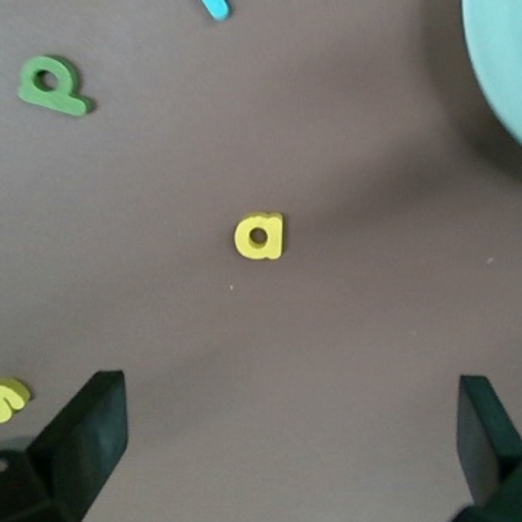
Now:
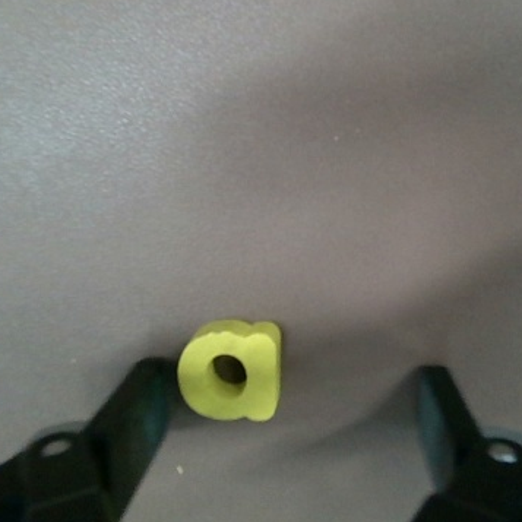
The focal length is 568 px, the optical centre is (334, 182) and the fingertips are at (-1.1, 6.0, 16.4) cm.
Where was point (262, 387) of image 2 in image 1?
[274, 242]
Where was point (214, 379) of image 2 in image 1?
[252, 239]
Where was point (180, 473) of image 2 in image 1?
[231, 289]
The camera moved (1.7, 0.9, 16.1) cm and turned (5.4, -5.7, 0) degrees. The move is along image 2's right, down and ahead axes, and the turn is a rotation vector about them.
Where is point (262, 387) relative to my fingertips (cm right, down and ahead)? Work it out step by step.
Match in image 1: (274, 242)
Lens distortion: small
With the camera's turn undone = (274, 242) rotated by (-5.4, 5.7, 0) degrees = (330, 296)
Disparity in y = 296 - 387 = -91 px
Pixels from centre = 296 - 182 = 114 px
Depth = (focal length * move down - pixels from centre * move ahead) / disparity = (568 * 0.9 - 114 * 16.1) / (-91) = (511.2 - 1835.4) / (-91) = -1324.2 / (-91) = 14.6 cm
Right of the camera = (x - centre x) * depth / focal length = (262 - 334) * 14.6 / 568 = -1.9 cm
Down from the camera = (y - centre y) * depth / focal length = (387 - 182) * 14.6 / 568 = 5.3 cm
From the fingertips = (right, down, depth) - fingertips = (-1.9, 5.3, 14.6) - (-1.1, 6.0, 16.4) = (-0.8, -0.7, -1.8) cm
Between the fingers? yes
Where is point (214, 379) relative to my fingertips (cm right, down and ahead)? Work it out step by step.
Match in image 1: (252, 239)
Lens distortion: small
With the camera's turn undone = (252, 239) rotated by (-5.4, 5.7, 0) degrees = (308, 293)
Disparity in x = 308 - 214 = 94 px
Pixels from centre = 308 - 334 = -26 px
Depth = (focal length * move right - pixels from centre * move ahead) / disparity = (568 * 1.7 - (-26) * 16.1) / 94 = (965.6 - (-418.6)) / 94 = 1384.2 / 94 = 14.7 cm
Right of the camera = (x - centre x) * depth / focal length = (214 - 334) * 14.7 / 568 = -3.1 cm
Down from the camera = (y - centre y) * depth / focal length = (379 - 182) * 14.7 / 568 = 5.1 cm
From the fingertips = (right, down, depth) - fingertips = (-3.1, 5.1, 14.7) - (-1.1, 6.0, 16.4) = (-2.0, -0.9, -1.7) cm
Between the fingers? maybe
